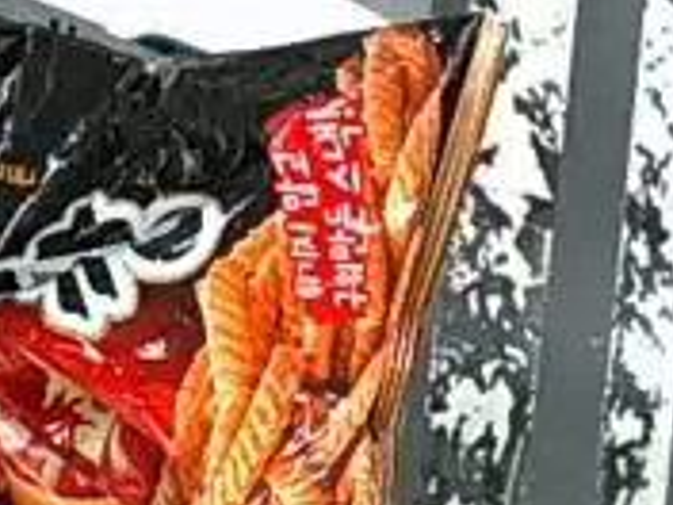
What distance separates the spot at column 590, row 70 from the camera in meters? It's roughly 2.23 m from the lens.
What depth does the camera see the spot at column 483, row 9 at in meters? The depth is 1.92 m.
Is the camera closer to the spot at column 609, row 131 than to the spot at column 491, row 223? no
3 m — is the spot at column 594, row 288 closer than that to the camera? yes
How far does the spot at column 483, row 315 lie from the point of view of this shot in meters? Maybe 1.90 m.
